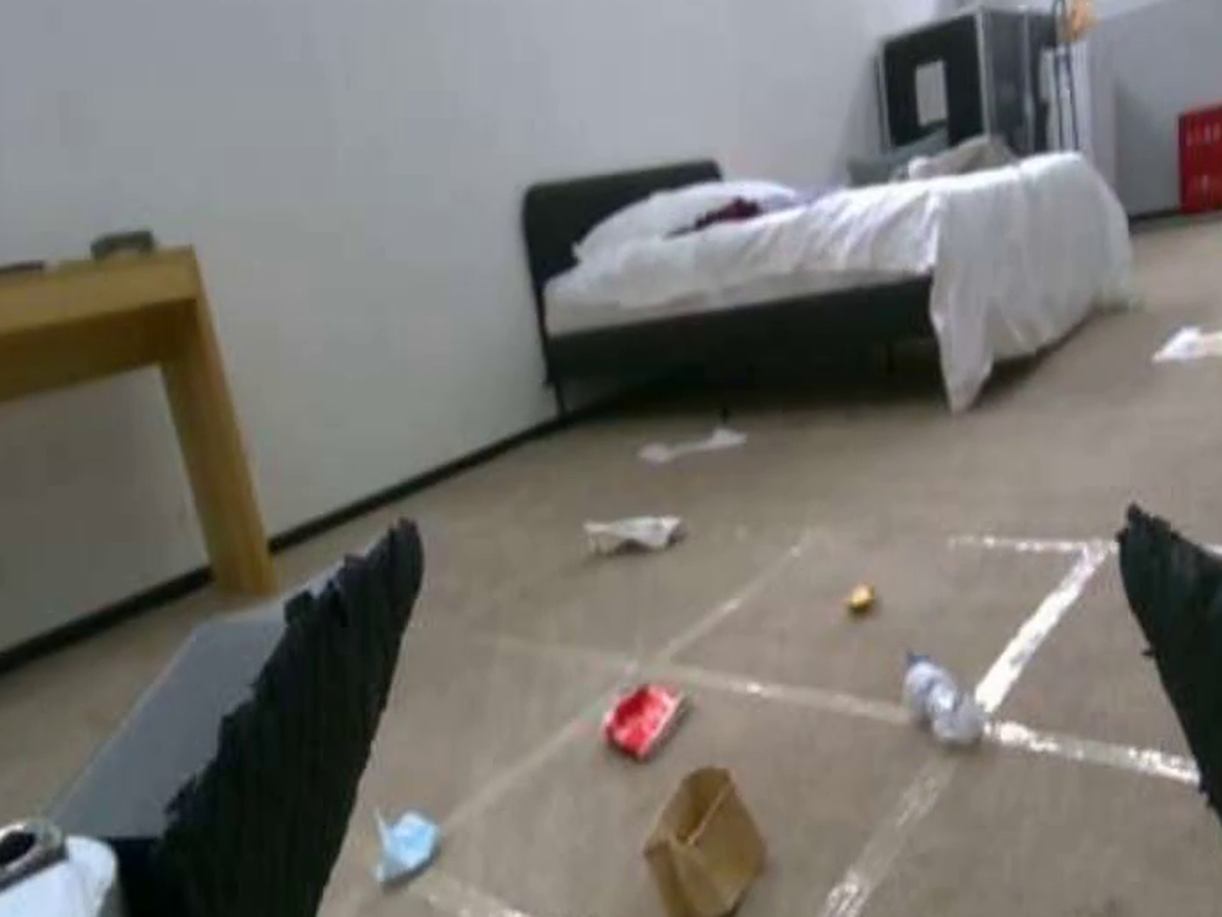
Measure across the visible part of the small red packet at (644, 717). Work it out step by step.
Real size ≈ 12.2 cm
Edge pixels: (616, 746), (671, 691)
Size in the image = √((671 − 616)² + (746 − 691)²) = 78 px
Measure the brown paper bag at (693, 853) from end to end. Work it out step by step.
Real size ≈ 12.5 cm
Edge pixels: (653, 873), (752, 824)
Size in the image = √((752 − 653)² + (873 − 824)²) = 110 px
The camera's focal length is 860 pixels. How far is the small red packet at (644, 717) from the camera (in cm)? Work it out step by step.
Distance = focal length × real size ÷ size in the image = 860 × 12.2 ÷ 78 = 134.5 cm
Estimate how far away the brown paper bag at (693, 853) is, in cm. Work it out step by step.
Distance = focal length × real size ÷ size in the image = 860 × 12.5 ÷ 110 = 97.7 cm
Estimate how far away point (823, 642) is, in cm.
150.1
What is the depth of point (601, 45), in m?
4.07
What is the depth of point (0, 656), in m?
2.42
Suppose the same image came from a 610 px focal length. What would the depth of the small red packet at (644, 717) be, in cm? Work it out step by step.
Distance = focal length × real size ÷ size in the image = 610 × 12.2 ÷ 78 = 95.4 cm
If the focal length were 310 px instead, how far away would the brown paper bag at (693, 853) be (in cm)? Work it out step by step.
Distance = focal length × real size ÷ size in the image = 310 × 12.5 ÷ 110 = 35.2 cm
